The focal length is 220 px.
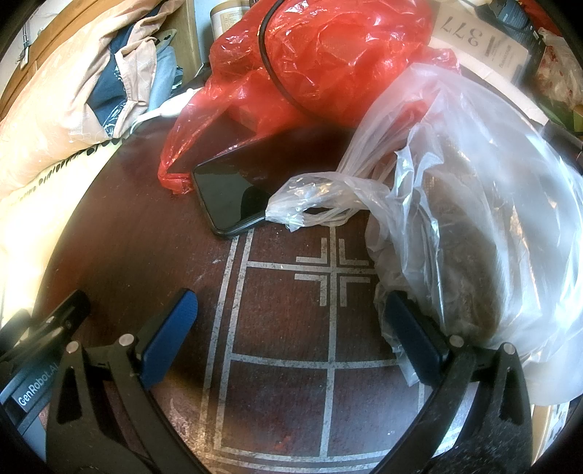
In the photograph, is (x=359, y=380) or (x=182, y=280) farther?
(x=182, y=280)

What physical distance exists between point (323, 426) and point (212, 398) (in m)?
0.055

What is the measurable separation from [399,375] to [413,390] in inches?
0.53

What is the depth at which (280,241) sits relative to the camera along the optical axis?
0.450ft

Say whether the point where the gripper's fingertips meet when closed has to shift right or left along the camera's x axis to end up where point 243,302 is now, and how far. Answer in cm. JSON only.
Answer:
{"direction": "left", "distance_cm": 2.5}

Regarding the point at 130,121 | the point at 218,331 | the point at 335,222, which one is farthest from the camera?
the point at 130,121

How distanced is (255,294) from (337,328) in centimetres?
4.7

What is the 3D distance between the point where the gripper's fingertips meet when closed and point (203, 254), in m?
0.059

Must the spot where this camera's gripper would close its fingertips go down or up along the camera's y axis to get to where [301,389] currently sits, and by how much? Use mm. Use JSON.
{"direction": "down", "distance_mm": 37}

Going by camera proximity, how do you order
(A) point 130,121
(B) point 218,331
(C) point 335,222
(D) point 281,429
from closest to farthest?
1. (D) point 281,429
2. (B) point 218,331
3. (C) point 335,222
4. (A) point 130,121

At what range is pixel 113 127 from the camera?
0.803 ft

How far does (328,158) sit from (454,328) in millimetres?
155

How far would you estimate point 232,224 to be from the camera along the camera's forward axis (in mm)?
138

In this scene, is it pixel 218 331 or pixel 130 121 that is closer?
pixel 218 331

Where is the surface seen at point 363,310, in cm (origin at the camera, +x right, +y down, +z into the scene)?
(4.1, 4.1, 11.3)

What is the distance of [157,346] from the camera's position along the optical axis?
0.067 meters

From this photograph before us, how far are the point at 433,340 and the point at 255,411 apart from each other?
0.276 feet

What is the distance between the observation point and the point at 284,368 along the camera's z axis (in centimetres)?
9.6

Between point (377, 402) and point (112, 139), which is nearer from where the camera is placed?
point (377, 402)

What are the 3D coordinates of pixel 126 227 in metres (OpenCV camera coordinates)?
(-0.125, -0.006, 0.142)

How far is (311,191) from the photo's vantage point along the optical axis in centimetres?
12.1

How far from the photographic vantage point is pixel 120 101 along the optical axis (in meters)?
0.232

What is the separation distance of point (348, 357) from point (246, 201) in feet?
0.373

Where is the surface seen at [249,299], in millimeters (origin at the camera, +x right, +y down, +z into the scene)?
(-21, 34, 116)

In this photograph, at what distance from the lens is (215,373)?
9.3cm

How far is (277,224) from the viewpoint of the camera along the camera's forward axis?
144 millimetres

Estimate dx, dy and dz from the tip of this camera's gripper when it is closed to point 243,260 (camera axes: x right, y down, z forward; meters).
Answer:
(-0.027, -0.022, 0.000)
